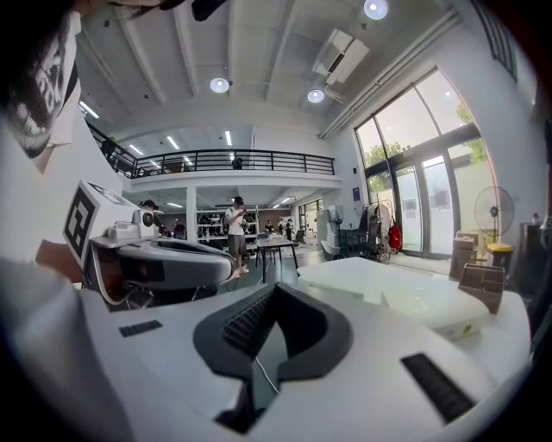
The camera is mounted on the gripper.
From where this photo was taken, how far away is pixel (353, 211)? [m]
4.177 meters.
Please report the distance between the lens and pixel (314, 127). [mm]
4807 millimeters.
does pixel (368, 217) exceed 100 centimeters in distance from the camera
Yes.
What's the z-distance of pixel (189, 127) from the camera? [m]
3.703 meters.
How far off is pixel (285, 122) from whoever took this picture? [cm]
451.9 centimeters.
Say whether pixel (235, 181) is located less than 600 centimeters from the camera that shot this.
Yes.
